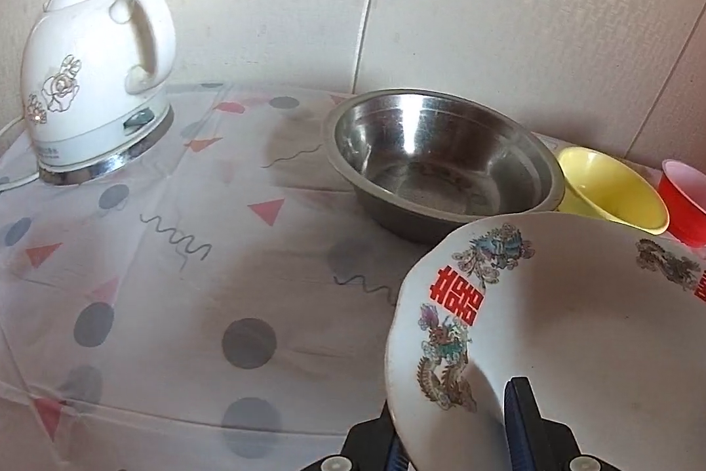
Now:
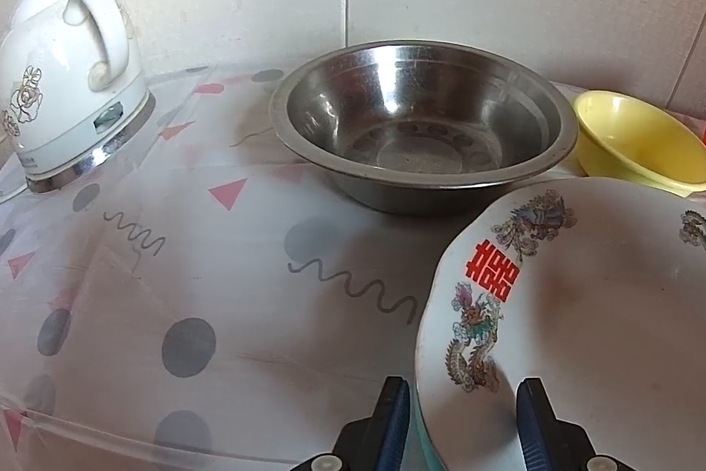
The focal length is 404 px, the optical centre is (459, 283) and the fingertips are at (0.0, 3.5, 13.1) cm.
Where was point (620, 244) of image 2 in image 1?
[581, 272]
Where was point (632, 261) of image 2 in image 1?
[594, 287]
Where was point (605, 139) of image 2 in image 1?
[579, 188]
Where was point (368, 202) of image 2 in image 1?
[396, 229]
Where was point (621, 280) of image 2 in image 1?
[585, 306]
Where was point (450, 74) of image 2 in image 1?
[464, 127]
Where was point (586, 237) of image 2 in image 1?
[549, 266]
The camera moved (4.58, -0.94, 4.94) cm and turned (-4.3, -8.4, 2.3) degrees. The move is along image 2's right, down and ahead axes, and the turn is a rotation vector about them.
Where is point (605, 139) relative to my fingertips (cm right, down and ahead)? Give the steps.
Match in image 1: (579, 188)
Lens distortion: too large to triangulate
Depth ≈ 28.8 cm
Right of the camera ≈ 11.5 cm
Down from the camera ≈ -11.3 cm
From the fingertips = (right, down, depth) - fingertips = (11.5, -11.3, 28.8) - (0.0, 3.5, 13.1) = (11.5, -14.8, 15.7) cm
Would closing now pinch that exact spot? no
